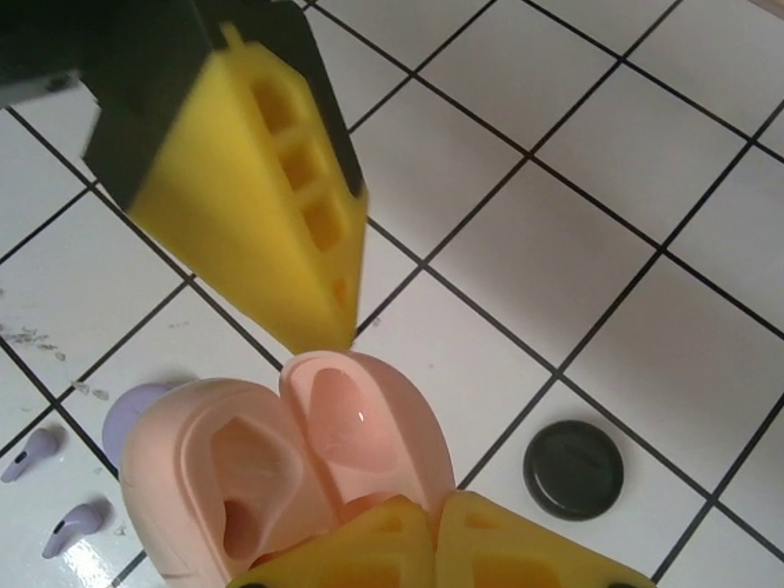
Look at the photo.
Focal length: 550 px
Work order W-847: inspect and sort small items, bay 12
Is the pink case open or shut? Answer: open
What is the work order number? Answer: W-847
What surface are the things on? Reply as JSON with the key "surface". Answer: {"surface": "white tiles with dark grout lines"}
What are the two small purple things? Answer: earbuds
Which one is less deep in the scene, the black disc-like case at (576, 471) or the lid at (354, 424)? Answer: lid
How wide is the black disc-like case at (576, 471), so I know how far to open the claw? Use millimeters. Just the number. Answer: 48
